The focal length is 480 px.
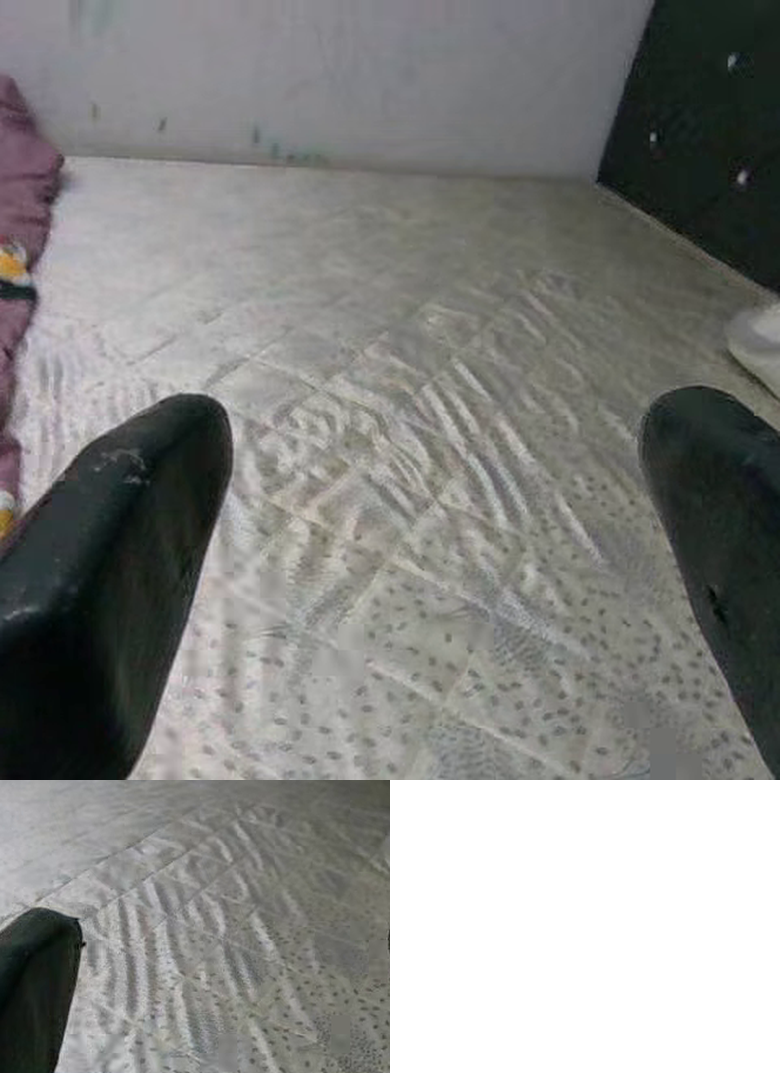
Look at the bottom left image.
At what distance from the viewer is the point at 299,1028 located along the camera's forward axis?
588mm

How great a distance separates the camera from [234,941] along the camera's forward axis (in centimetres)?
70.6

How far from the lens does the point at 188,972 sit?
2.146ft

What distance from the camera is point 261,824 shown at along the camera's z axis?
98.9 centimetres

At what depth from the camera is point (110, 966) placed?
66.1cm

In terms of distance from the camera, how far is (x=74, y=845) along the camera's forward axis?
2.959 ft

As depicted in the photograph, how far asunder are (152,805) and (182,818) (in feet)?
0.295

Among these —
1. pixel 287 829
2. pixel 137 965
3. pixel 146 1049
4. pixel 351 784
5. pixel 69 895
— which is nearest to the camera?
pixel 146 1049

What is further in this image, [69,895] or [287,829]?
[287,829]

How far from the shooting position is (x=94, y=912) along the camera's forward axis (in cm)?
74.7

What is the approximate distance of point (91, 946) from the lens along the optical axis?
688mm

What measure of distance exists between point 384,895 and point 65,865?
1.823 ft

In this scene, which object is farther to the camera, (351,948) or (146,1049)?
(351,948)

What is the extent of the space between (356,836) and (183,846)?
0.355 m

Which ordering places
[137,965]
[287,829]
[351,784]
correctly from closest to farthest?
[137,965]
[287,829]
[351,784]

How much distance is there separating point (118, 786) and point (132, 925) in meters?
0.511

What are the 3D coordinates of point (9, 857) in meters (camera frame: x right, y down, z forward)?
(-0.333, -0.125, 0.864)

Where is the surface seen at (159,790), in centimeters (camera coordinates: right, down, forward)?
(-8.2, -31.2, 109.6)

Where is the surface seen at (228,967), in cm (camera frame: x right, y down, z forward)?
(4.7, 5.6, 66.5)

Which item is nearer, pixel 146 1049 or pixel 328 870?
pixel 146 1049

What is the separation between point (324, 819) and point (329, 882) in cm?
24.4

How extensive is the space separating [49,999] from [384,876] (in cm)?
85.8

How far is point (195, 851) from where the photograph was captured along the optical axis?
897 millimetres
